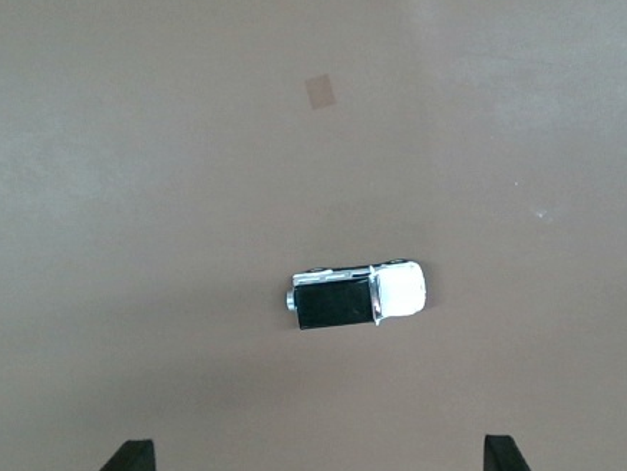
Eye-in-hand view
camera depth of the point at <68, 198> ... 58 cm
the point at <297, 84> to the point at <68, 198> dist ... 26 cm
distance camera to the point at <451, 75> ... 53 cm
